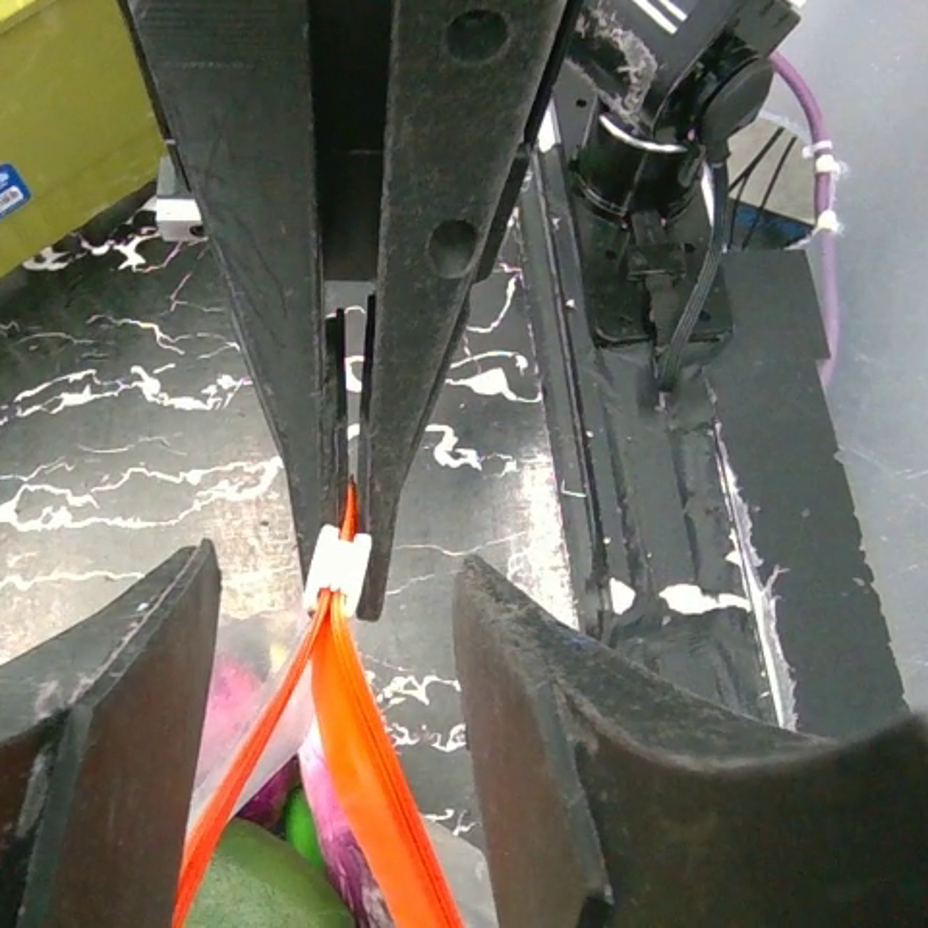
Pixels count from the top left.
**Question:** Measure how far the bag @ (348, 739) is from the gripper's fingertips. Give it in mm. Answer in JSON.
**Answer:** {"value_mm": 28}

